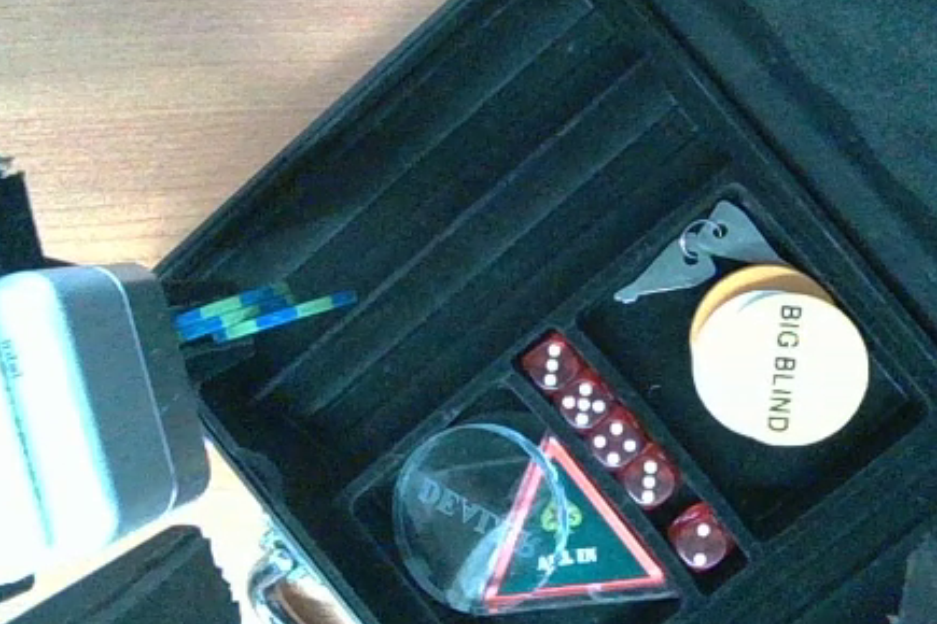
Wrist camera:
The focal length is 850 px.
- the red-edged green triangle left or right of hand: Right.
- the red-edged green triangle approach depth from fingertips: 14.1 centimetres.
